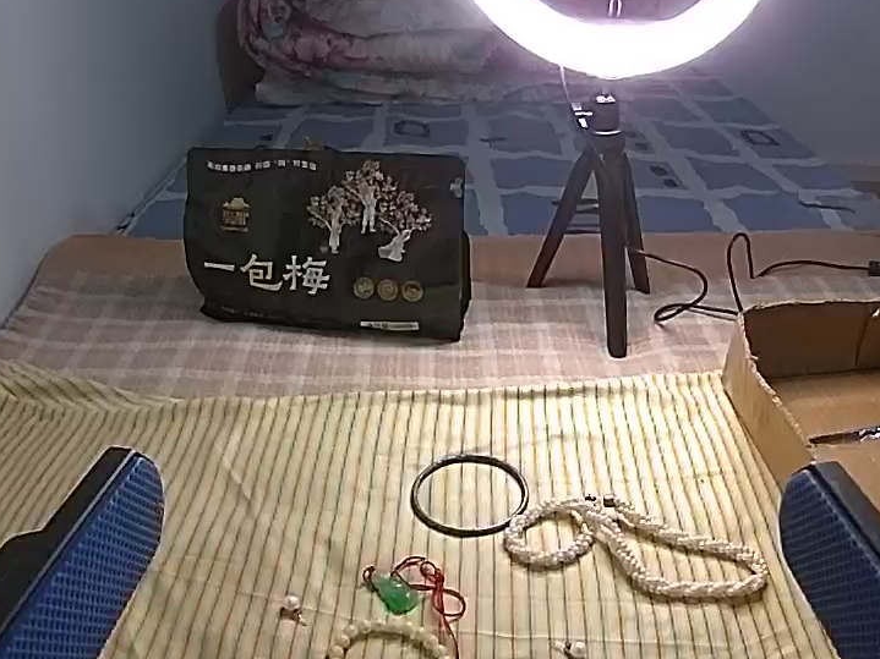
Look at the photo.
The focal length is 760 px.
(1) What's the minimum gripper opening that fits around the dark printed bag in inches? A rough figure will do. Format: JSON
Solution: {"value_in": 6}
(2) Say the depth of the black tripod. In inches, please. A rough figure will do. Format: JSON
Solution: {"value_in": 23}
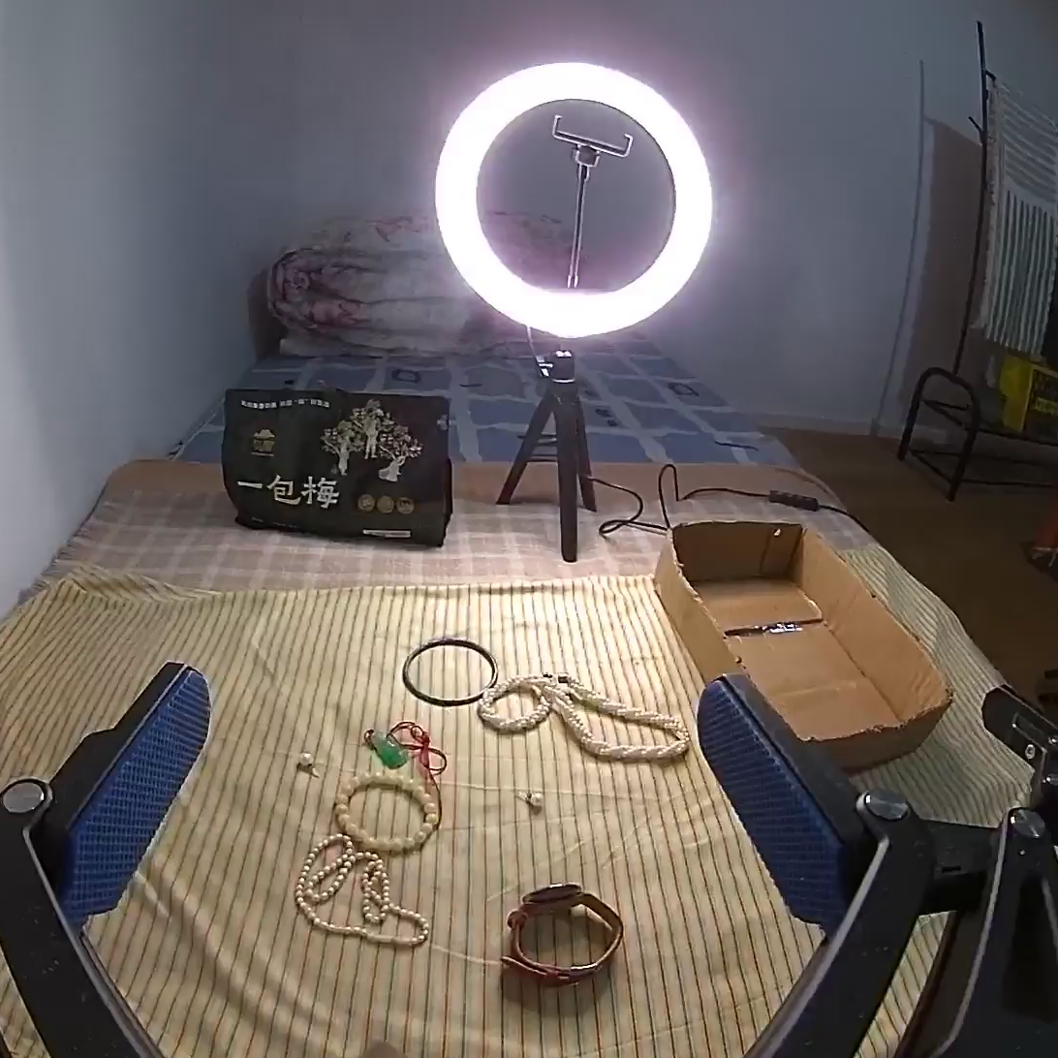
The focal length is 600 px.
(3) Say the depth of the cardboard box at pixel (759,598). In inches, please. A rough figure will do. Format: JSON
Solution: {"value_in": 20}
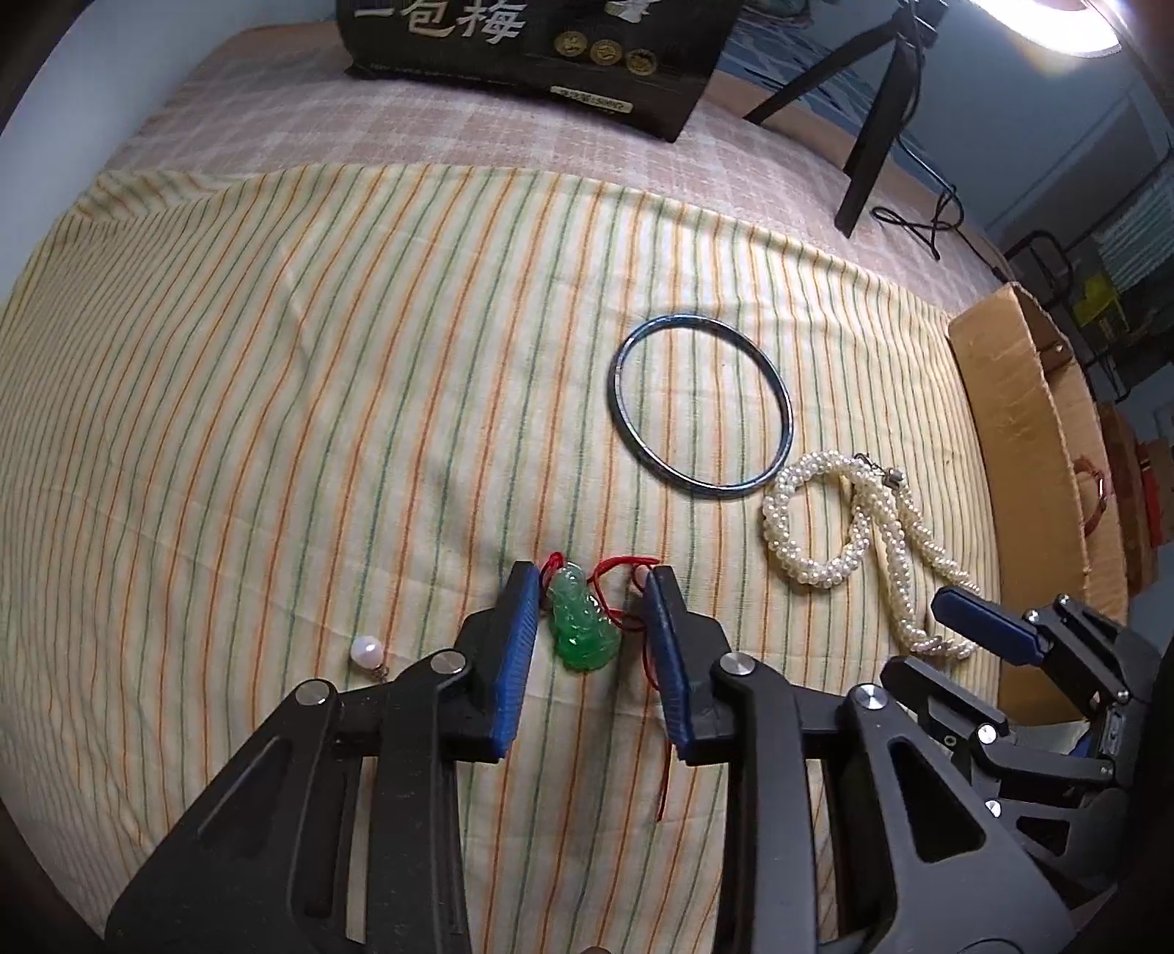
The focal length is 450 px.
(4) Say the depth of the green jade pendant. In inches, please. A rough figure will do. Format: JSON
Solution: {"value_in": 5}
